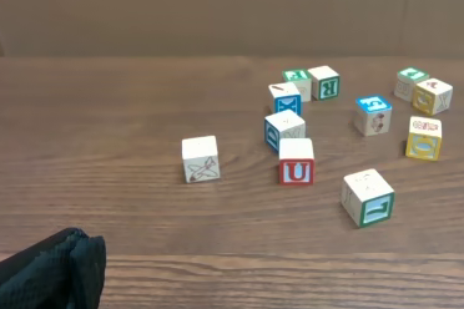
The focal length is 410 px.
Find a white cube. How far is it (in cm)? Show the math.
Pixel: (201, 153)
Edges: (197, 137), (203, 180)
Span in the image = √((203 - 197)² + (180 - 137)²) = 43 px
Real span ≈ 4.0 cm
Distance from the camera = focal length · real span / span in the image = 410 · 4.0 / 43 = 38.1 cm
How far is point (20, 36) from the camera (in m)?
0.66
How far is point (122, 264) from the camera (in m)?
0.29
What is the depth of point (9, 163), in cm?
39.3
